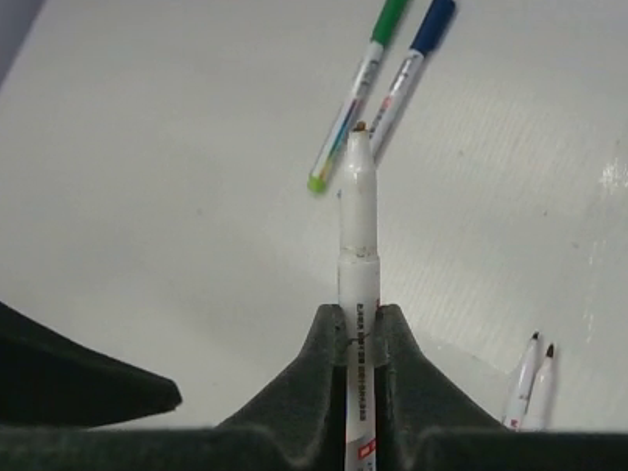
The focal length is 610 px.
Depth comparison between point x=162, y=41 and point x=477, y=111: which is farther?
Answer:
Point x=162, y=41
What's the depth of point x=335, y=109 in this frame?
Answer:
39.6cm
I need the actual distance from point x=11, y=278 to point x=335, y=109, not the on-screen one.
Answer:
31.1cm
